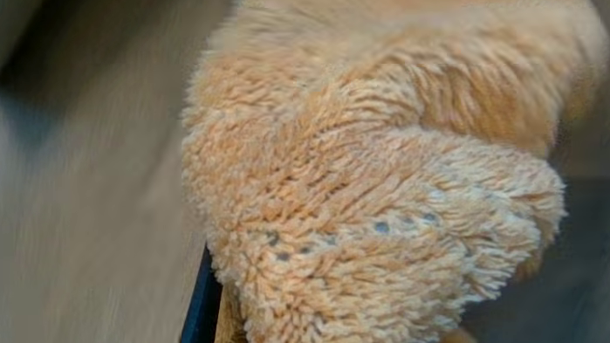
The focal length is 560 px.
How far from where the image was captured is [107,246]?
1.129 ft

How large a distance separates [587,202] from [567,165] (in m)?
0.012

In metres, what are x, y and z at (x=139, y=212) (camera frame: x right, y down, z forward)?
(-0.099, 0.024, 0.324)

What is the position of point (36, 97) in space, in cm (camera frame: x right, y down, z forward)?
(-20.3, -5.6, 40.8)

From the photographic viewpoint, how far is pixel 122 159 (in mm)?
335

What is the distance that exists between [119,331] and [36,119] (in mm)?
181

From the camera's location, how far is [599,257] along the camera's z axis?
0.171m

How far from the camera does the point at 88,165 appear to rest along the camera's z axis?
0.361m

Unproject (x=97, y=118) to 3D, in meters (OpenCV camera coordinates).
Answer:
(-0.134, -0.034, 0.353)

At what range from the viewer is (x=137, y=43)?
326mm

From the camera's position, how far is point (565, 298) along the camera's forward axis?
176 millimetres

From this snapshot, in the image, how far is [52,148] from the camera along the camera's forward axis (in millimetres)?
391

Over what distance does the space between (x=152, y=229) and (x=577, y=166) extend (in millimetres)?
220

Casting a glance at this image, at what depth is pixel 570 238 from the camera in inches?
6.91

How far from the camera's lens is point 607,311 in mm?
169
